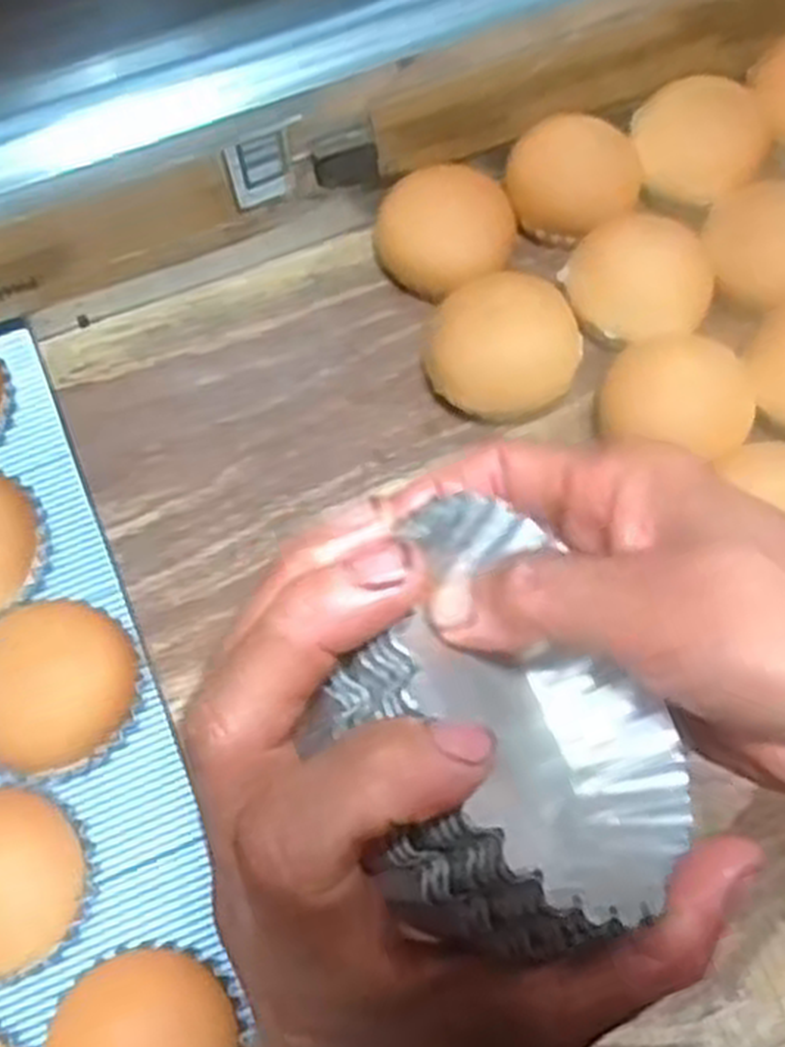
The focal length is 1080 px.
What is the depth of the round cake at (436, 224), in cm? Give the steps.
Opposite edges: (372, 232), (517, 232)
True size ≈ 9.6 cm
Size in the image = 517 − 372 = 145 px
Distance from the camera = focal length × true size / size in the image = 1080 × 9.6 / 145 = 71.5 cm
